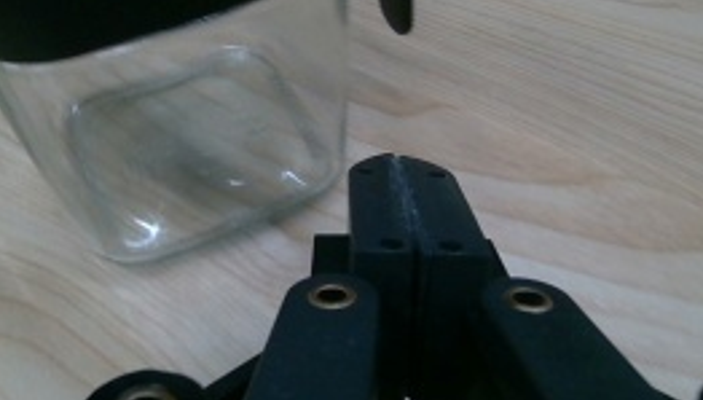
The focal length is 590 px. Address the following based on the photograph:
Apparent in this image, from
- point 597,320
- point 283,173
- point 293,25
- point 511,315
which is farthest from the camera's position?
point 293,25

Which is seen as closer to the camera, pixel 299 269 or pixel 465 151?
pixel 299 269

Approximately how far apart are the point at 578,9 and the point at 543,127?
0.07 m

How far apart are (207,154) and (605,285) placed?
4.56 inches

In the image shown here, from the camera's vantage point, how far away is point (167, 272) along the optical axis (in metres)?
0.15

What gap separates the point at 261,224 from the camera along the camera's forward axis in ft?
0.52

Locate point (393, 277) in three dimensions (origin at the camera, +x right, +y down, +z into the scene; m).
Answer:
(0.006, 0.011, 0.081)

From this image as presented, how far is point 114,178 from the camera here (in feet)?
0.54

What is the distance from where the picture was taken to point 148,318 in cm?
14.3

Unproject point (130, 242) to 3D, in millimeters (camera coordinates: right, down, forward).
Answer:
(-59, 11, 154)

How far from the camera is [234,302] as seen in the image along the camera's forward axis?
5.73 inches

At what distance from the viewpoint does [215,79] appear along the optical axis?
0.19 m

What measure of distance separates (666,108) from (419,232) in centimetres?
14.4

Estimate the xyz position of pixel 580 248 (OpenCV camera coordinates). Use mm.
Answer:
(61, 13, 157)

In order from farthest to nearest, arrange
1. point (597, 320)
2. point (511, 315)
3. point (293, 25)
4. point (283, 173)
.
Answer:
1. point (293, 25)
2. point (283, 173)
3. point (597, 320)
4. point (511, 315)

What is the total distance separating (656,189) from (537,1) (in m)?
0.09

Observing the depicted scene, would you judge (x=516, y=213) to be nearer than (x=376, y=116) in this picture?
Yes

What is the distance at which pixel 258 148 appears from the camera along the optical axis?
0.18 metres

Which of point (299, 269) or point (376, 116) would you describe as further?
point (376, 116)

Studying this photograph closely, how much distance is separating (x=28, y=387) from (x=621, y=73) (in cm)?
19.8

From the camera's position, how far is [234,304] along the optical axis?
0.14 metres

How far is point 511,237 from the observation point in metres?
0.16

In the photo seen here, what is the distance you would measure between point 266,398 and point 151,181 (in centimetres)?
12.2
